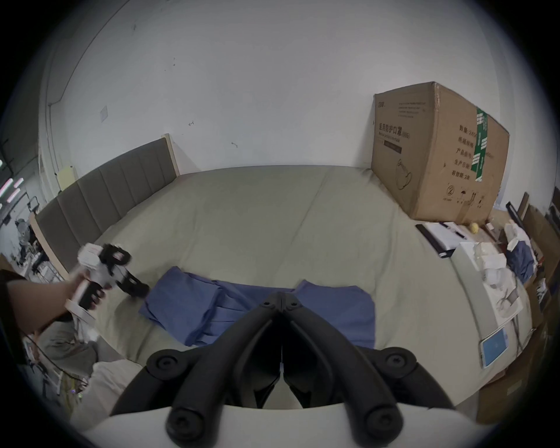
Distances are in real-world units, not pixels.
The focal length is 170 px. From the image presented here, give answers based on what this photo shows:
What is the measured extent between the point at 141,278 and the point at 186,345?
0.270 metres

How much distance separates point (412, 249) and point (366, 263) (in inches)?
6.71

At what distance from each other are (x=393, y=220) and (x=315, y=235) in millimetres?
298

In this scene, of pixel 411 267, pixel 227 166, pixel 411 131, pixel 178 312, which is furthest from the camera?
pixel 227 166

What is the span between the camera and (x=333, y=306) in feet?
0.923

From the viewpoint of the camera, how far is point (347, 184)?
737mm

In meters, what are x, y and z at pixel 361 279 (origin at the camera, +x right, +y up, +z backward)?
(0.180, -0.121, -0.326)

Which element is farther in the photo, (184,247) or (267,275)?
(184,247)

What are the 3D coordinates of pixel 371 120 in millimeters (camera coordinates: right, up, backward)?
(560, 638, -788)

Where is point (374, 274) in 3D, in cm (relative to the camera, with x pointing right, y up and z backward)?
(21.7, -11.5, -33.1)

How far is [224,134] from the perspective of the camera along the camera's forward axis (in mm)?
1006

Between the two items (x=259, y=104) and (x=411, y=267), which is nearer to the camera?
(x=411, y=267)

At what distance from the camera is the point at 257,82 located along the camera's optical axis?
2.535ft

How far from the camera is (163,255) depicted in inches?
16.78

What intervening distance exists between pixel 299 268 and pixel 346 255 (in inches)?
4.89

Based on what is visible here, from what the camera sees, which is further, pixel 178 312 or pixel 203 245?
pixel 203 245

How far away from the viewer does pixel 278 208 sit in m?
0.592

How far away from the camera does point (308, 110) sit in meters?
0.842

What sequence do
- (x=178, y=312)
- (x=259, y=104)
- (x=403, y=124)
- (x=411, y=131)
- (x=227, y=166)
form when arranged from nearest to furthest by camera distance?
(x=178, y=312) < (x=411, y=131) < (x=403, y=124) < (x=259, y=104) < (x=227, y=166)

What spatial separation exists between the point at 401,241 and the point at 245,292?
0.445m

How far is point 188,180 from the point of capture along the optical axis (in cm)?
102.6

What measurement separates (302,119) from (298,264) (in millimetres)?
895

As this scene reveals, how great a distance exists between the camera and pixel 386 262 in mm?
352
